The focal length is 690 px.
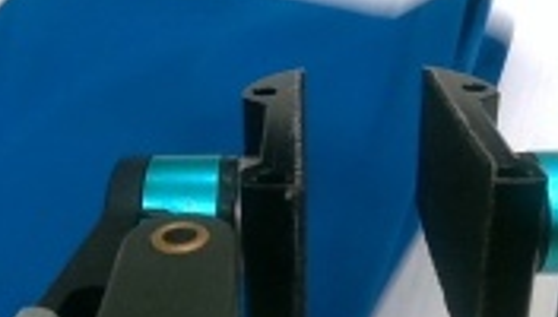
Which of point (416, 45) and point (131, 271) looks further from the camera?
point (416, 45)

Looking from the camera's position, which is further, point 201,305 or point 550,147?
point 550,147

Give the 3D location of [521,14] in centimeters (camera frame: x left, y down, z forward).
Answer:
(-7.2, -4.3, 20.0)

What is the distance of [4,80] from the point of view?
0.222 m

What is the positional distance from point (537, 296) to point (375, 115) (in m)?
0.062

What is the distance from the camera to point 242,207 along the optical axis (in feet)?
0.282

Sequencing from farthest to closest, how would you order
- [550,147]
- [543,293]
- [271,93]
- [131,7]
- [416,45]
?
[131,7] → [416,45] → [550,147] → [543,293] → [271,93]

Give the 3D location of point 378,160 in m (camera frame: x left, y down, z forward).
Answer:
(-0.026, 0.000, 0.178)

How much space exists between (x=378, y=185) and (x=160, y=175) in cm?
9.4

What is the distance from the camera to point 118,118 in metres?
0.203

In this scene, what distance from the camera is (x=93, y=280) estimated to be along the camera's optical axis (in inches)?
2.97

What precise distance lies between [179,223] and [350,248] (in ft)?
0.313

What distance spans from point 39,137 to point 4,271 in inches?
1.66

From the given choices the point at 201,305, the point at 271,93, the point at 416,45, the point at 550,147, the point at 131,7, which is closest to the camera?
the point at 201,305

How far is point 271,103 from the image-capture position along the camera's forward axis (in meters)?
0.101

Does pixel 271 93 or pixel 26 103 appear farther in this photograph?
pixel 26 103

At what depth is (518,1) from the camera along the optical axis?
0.668 feet

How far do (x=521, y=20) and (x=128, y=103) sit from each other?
0.119 m

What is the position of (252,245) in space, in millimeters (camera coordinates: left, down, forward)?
(3, 11, 87)

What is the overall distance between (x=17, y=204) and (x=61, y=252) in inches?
0.90

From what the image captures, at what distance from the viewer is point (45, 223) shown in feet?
0.623

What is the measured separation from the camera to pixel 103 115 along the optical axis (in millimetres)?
205

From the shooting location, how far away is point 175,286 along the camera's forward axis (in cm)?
6.6
